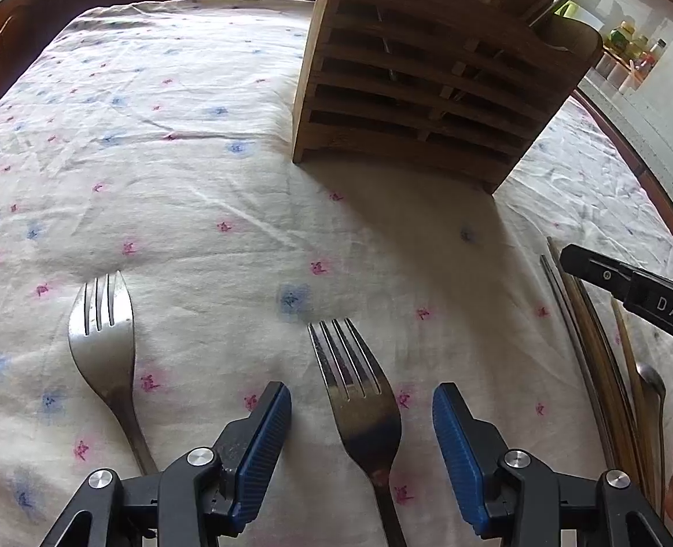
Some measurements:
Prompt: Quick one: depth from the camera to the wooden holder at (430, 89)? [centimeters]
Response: About 16.4 cm.

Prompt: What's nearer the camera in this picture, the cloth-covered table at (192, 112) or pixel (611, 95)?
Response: The cloth-covered table at (192, 112).

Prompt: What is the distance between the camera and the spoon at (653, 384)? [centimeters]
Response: About 17.0 cm.

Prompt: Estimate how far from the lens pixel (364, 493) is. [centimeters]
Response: About 11.1 cm.

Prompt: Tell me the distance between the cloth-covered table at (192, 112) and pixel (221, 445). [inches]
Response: About 8.0 in.

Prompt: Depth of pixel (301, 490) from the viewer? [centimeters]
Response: About 10.7 cm.

